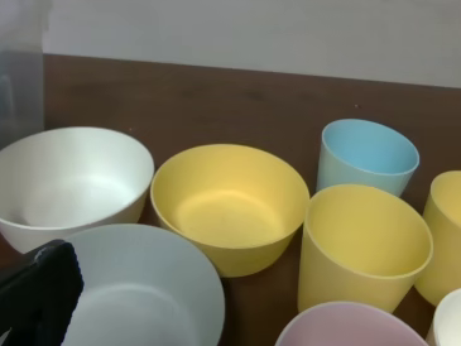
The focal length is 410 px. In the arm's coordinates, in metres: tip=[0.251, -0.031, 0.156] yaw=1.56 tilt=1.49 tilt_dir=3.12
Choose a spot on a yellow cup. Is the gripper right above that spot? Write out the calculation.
Yellow cup: pixel (366, 249)
Where the gripper would land: below the picture
Gap right in the picture ≈ 0.079 m
Gap up in the picture ≈ 0.142 m
Picture right, in the arm's axes = (cos(yaw), sin(yaw)) = (cos(1.56), sin(1.56)) = (0.011, 1.000)
Picture up, in the arm's axes = (-sin(yaw), cos(yaw)) = (-1.000, 0.011)
Move = gap right × picture right + gap up × picture up = 0.079 × (0.011, 1.000) + 0.142 × (-1.000, 0.011) = (-0.141, 0.081) m
Target = tip + move = (0.251, -0.031) + (-0.141, 0.081) = (0.110, 0.050) m
Distance to move = √((-0.141)² + 0.081²) = 0.163 m
Lined up (within 0.02 m)? 0.163 ≥ 0.02, so no
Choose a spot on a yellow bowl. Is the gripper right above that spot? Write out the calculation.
Yellow bowl: pixel (229, 193)
Where the gripper would land: below the picture
Gap right in the picture ≈ -0.022 m
Gap up in the picture ≈ 0.226 m
Picture right, in the arm's axes = (cos(yaw), sin(yaw)) = (cos(1.56), sin(1.56)) = (0.011, 1.000)
Picture up, in the arm's axes = (-sin(yaw), cos(yaw)) = (-1.000, 0.011)
Move = gap right × picture right + gap up × picture up = -0.022 × (0.011, 1.000) + 0.226 × (-1.000, 0.011) = (-0.226, -0.020) m
Target = tip + move = (0.251, -0.031) + (-0.226, -0.020) = (0.025, -0.051) m
Distance to move = √((-0.226)² + (-0.020)²) = 0.227 m
Lined up (within 0.02 m)? 0.227 ≥ 0.02, so no
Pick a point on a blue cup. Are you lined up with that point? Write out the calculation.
Blue cup: pixel (369, 155)
Where the gripper would land: below the picture
Gap right in the picture ≈ 0.095 m
Gap up in the picture ≈ 0.231 m
Picture right, in the arm's axes = (cos(yaw), sin(yaw)) = (cos(1.56), sin(1.56)) = (0.011, 1.000)
Picture up, in the arm's axes = (-sin(yaw), cos(yaw)) = (-1.000, 0.011)
Move = gap right × picture right + gap up × picture up = 0.095 × (0.011, 1.000) + 0.231 × (-1.000, 0.011) = (-0.230, 0.098) m
Target = tip + move = (0.251, -0.031) + (-0.230, 0.098) = (0.021, 0.067) m
Distance to move = √((-0.230)² + 0.098²) = 0.250 m
Lined up (within 0.02 m)? 0.250 ≥ 0.02, so no
